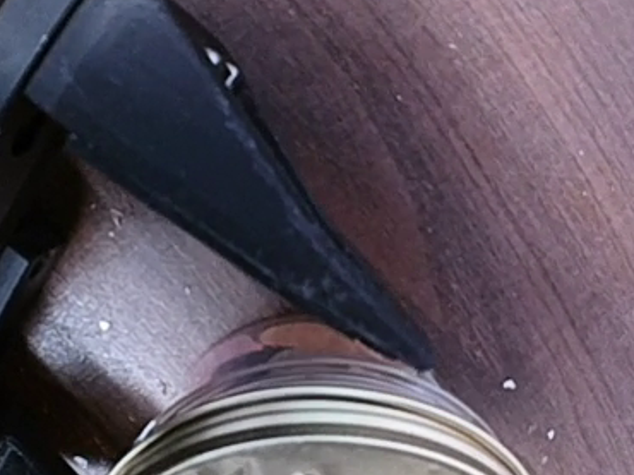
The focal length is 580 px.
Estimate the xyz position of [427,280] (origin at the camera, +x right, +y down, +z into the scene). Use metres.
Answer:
(0.028, 0.011, 0.145)

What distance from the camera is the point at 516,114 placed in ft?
0.467

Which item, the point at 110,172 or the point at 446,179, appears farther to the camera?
the point at 446,179

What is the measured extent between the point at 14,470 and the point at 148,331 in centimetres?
5.4

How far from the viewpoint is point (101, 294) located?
5.65 inches

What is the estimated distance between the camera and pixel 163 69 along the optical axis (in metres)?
0.068

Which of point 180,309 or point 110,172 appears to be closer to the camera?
point 110,172

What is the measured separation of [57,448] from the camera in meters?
0.147

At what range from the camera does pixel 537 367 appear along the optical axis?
14.8 centimetres

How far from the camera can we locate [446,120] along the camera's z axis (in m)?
0.142

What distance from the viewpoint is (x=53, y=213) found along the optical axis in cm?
14.1

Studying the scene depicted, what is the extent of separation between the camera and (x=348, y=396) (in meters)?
0.080

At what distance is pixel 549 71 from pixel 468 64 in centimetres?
2.2

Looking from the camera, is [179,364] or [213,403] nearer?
[213,403]

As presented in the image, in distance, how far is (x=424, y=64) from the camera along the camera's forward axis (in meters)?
0.141

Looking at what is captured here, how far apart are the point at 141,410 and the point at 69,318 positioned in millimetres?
32

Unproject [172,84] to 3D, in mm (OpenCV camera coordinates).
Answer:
(-18, -19, 70)

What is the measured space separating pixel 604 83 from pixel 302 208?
107mm

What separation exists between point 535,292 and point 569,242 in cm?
1.6

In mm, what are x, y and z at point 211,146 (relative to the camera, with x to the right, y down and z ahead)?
(-13, -12, 74)

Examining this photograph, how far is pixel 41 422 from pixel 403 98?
5.18 inches
